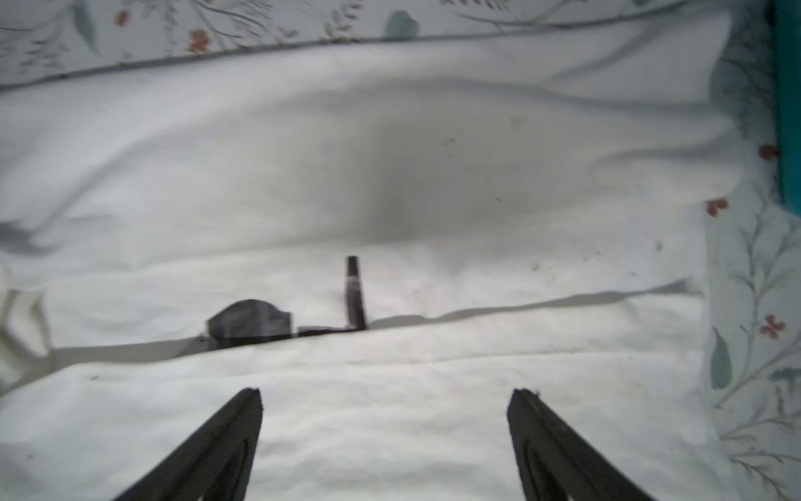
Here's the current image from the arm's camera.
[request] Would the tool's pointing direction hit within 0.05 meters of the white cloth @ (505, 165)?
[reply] no
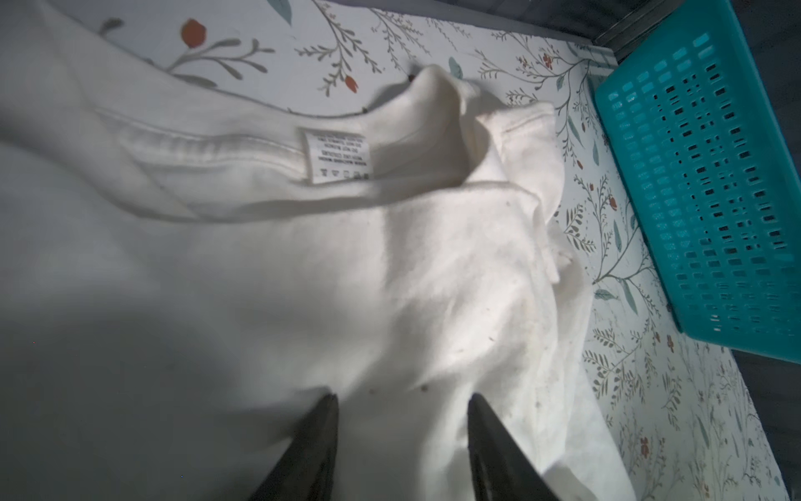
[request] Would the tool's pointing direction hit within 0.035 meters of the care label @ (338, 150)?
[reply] no
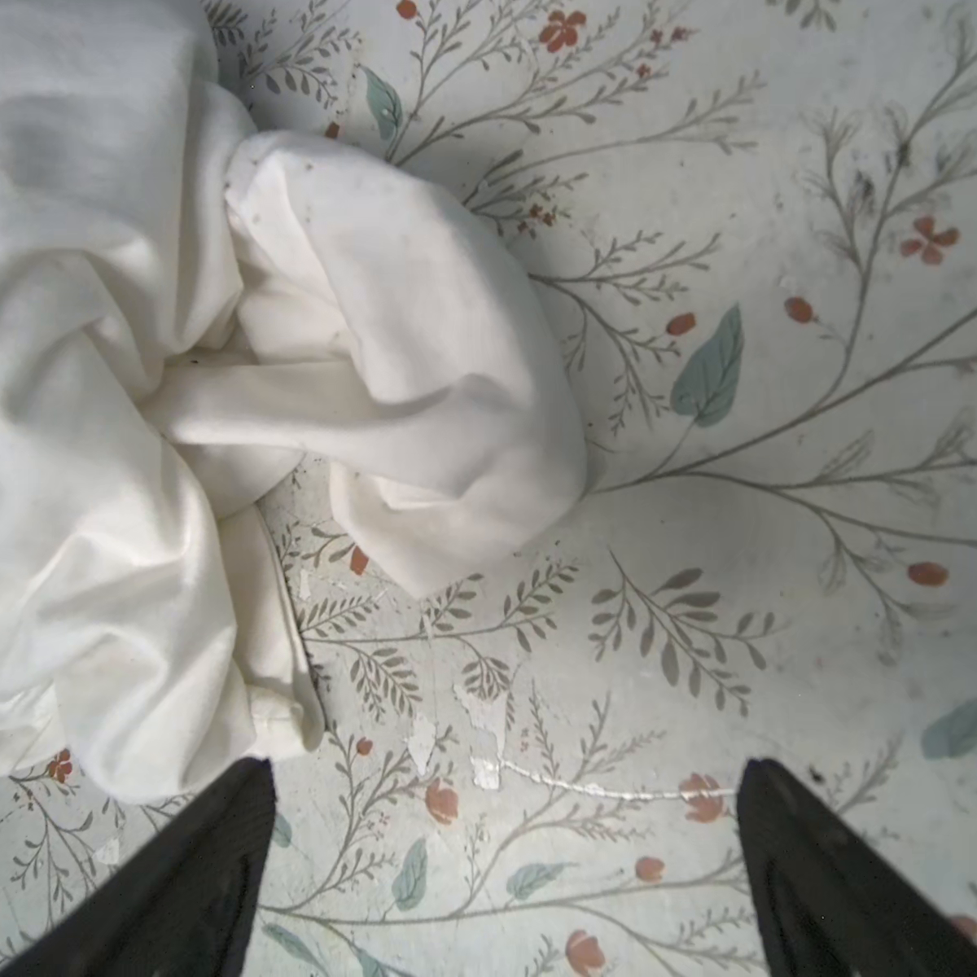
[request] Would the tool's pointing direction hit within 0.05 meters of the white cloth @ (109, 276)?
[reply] no
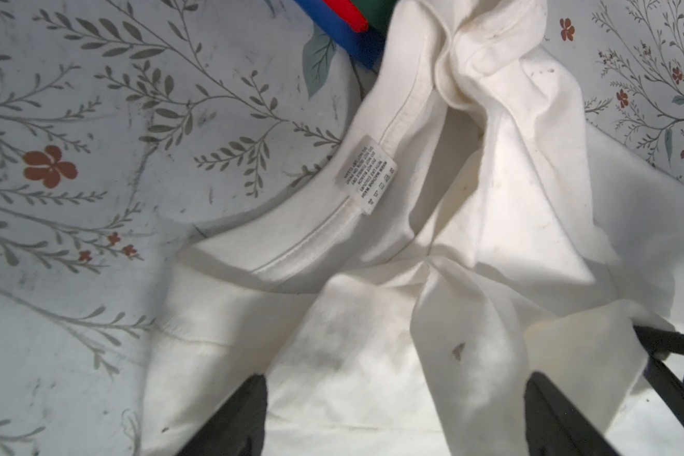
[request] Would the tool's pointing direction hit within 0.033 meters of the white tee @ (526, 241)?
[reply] no
